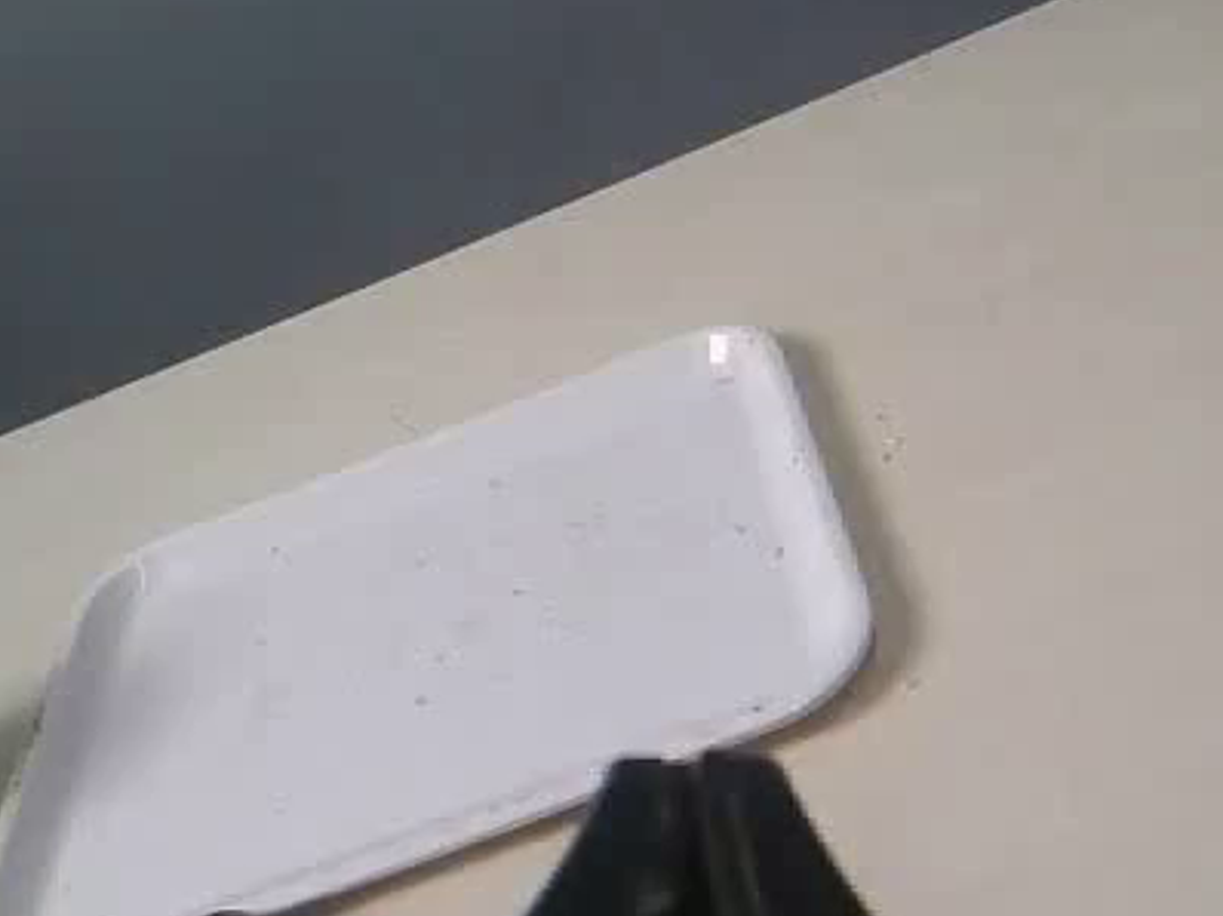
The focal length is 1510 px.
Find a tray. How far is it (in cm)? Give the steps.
Position in the image: (379, 668)
Edges: (5, 808), (832, 492)
Size in pixels = sqrt((832 - 5)**2 + (808 - 492)**2) = 885 px
Actual size ~ 26.9 cm
Distance from the camera = focal length * actual size / size in pixels = 1510 * 26.9 / 885 = 45.9 cm
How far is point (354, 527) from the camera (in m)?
0.551
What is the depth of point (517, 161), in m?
0.853
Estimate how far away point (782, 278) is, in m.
0.585
